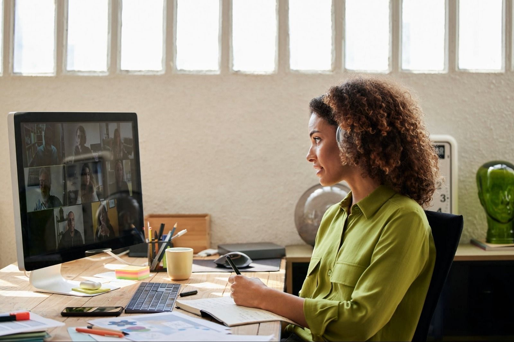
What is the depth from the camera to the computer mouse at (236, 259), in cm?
230.5
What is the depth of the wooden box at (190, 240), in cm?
270.3
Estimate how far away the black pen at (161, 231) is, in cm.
229.1
